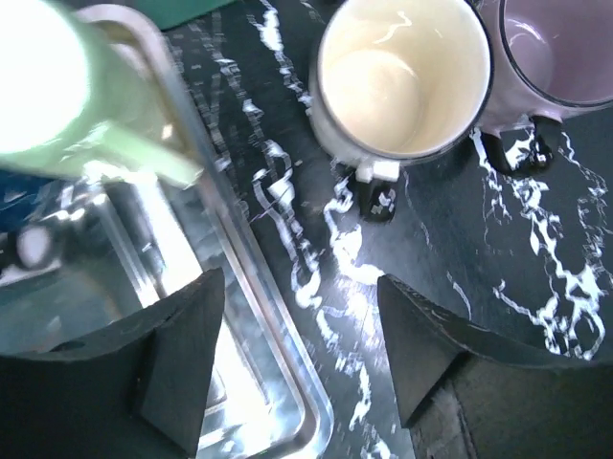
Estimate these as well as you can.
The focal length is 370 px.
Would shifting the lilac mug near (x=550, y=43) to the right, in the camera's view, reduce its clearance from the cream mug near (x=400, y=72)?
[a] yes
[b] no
[b] no
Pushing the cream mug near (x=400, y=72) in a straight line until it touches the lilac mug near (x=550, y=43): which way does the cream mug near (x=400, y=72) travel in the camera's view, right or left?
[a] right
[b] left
[a] right
